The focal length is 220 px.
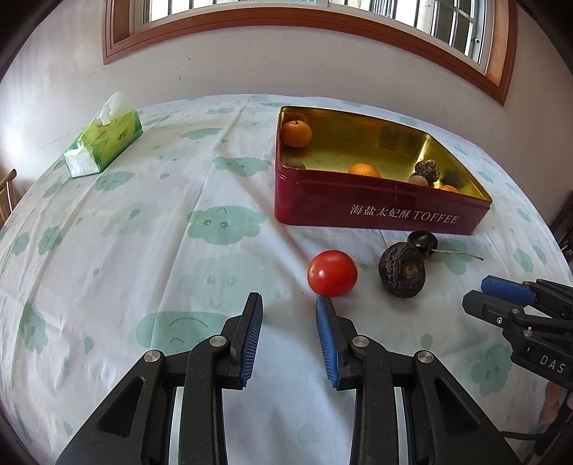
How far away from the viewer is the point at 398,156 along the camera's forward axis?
29.1cm

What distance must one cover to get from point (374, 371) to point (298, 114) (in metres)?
0.30

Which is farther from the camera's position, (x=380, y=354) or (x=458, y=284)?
(x=458, y=284)

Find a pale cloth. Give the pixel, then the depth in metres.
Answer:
(143,233), 0.162 metres

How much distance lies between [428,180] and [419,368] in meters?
0.27

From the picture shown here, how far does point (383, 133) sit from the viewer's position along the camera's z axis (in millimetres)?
280

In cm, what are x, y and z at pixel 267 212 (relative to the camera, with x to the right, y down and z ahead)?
(-1.8, -2.5, 18.6)

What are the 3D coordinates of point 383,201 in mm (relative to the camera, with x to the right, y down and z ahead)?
(74, -32, 160)

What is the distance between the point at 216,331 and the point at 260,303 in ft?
0.11

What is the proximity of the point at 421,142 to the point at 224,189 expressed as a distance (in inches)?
11.94

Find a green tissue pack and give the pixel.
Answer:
(104, 142)

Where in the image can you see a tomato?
[332,273]

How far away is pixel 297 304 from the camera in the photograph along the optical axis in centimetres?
13.4

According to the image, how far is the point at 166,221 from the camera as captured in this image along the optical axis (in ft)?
0.56

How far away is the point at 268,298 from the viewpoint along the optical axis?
0.446 ft

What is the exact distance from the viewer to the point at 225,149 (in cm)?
25.9

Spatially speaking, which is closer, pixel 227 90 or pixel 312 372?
pixel 312 372

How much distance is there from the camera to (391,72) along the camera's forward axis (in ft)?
1.56

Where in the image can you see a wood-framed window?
(250, 21)

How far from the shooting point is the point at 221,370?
65 millimetres

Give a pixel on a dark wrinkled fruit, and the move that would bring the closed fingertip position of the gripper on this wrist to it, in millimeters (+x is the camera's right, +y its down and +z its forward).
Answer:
(402, 269), offset (75, -17, -1)

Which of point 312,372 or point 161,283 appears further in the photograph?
point 161,283
